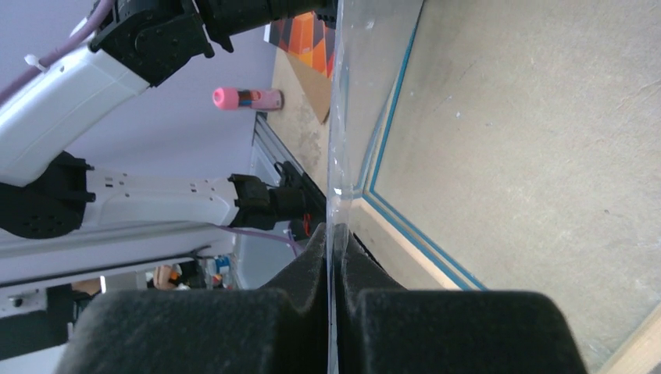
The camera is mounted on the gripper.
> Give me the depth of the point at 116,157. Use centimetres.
72.4cm
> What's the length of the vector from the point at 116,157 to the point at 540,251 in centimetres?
78.1cm
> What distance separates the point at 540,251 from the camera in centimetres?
27.9cm
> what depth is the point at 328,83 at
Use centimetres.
53.3cm
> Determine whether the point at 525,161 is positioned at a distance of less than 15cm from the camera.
no
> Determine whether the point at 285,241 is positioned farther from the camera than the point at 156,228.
no
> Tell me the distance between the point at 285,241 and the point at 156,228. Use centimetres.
36.8cm
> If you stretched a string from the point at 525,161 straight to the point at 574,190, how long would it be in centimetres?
4.5cm
